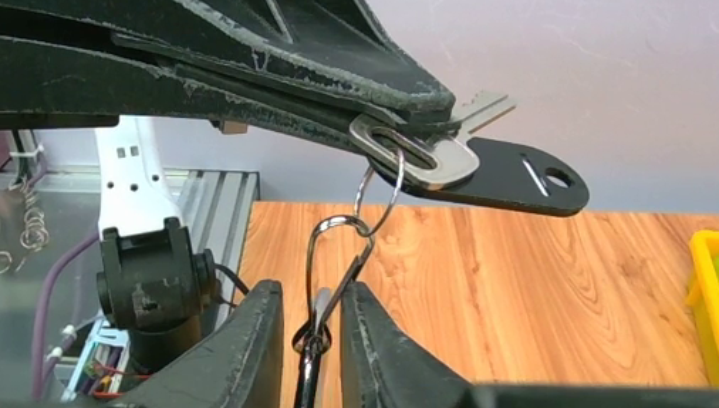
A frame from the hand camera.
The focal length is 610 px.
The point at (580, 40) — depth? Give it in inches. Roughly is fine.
28 inches

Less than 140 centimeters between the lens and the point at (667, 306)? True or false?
True

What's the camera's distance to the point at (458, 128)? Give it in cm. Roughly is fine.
13 centimeters

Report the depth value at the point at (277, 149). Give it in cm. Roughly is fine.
78 centimeters

